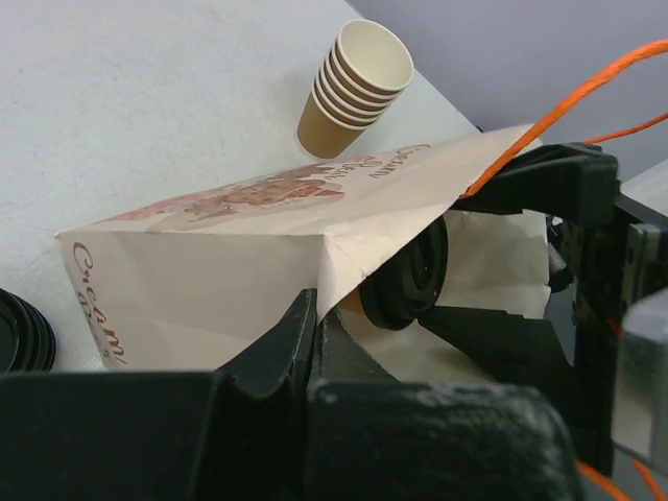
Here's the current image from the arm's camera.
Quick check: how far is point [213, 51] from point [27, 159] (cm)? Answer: Estimated: 25.9 cm.
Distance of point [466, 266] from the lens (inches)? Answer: 11.6 in.
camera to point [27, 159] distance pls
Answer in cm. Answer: 38.6 cm.
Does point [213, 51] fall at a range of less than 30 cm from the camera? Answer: No
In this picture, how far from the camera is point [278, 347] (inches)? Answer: The camera is 3.7 in from point [278, 347].
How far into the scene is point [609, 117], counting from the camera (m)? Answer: Around 0.630 m.
